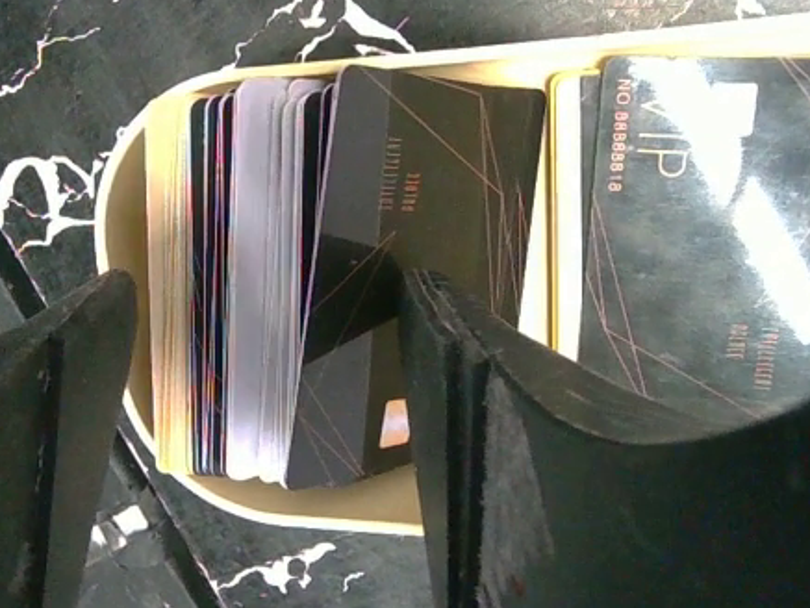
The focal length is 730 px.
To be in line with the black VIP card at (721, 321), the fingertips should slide 0.099 meters right.
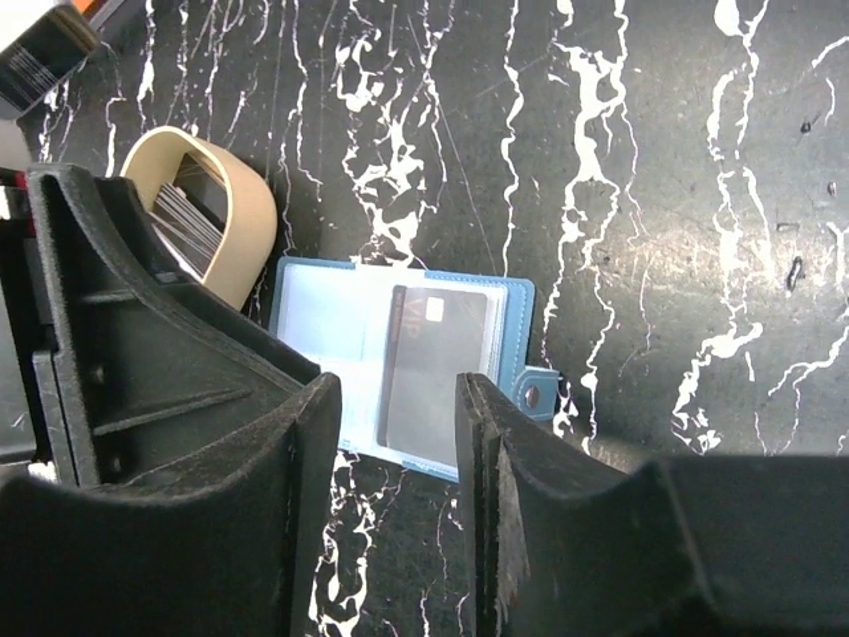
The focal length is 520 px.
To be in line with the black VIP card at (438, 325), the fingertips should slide 0.016 meters right.
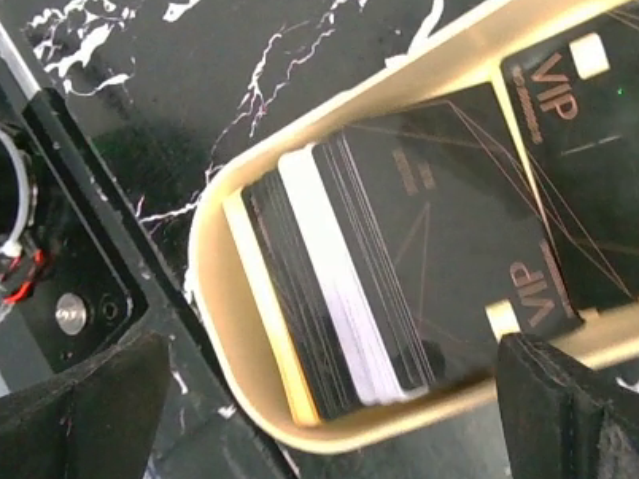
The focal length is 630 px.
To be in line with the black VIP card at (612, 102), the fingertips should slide 0.082 meters right.
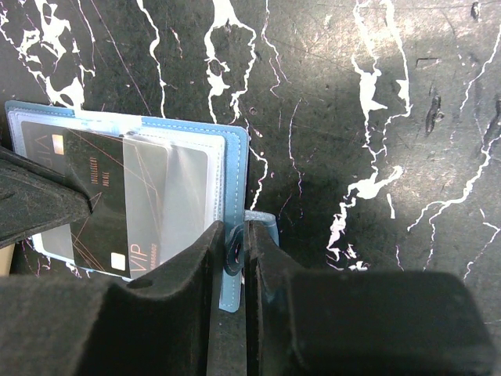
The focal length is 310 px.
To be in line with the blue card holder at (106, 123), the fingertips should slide 0.069 meters left.
